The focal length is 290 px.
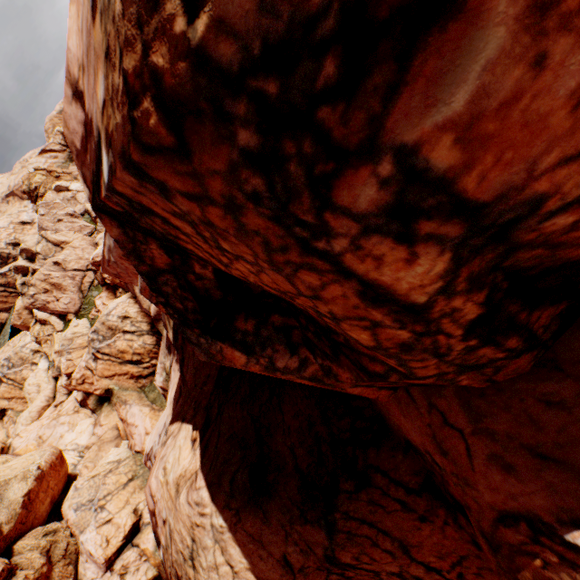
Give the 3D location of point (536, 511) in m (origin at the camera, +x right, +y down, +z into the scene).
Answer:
(3.35, 3.02, 3.95)

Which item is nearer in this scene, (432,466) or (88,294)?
(432,466)

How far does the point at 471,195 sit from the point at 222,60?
204 centimetres

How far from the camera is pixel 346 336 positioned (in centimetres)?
479

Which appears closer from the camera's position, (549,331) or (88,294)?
(549,331)

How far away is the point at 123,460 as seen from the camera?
28.6 metres

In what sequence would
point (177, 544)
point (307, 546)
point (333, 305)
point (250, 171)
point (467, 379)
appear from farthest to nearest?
point (177, 544) > point (307, 546) > point (467, 379) > point (333, 305) > point (250, 171)

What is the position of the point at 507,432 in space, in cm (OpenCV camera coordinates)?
(316, 207, 420)

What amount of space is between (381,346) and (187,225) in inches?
119

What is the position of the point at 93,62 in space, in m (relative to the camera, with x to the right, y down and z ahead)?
(-2.43, -2.82, 3.59)

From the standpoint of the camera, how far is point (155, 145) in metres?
2.48

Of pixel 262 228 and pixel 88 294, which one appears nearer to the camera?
pixel 262 228

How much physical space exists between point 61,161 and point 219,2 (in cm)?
6895

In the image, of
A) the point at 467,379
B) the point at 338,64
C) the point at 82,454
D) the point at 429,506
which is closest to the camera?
the point at 338,64

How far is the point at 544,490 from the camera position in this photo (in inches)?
152

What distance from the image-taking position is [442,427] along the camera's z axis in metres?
5.20

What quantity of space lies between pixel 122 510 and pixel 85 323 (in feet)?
84.9

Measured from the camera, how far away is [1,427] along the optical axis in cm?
5175

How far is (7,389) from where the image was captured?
5153 cm

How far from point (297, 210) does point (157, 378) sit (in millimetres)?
26763

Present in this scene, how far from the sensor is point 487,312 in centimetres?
317

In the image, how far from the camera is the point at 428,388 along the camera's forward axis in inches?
211

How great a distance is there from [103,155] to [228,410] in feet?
31.4
